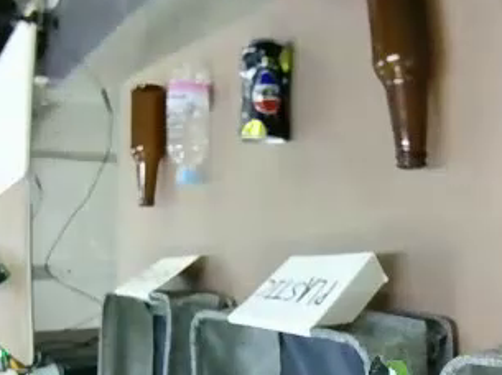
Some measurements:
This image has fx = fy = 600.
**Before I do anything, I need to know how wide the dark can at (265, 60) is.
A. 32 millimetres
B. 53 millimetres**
B

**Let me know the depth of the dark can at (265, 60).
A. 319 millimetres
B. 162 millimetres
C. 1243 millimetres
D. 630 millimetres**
D

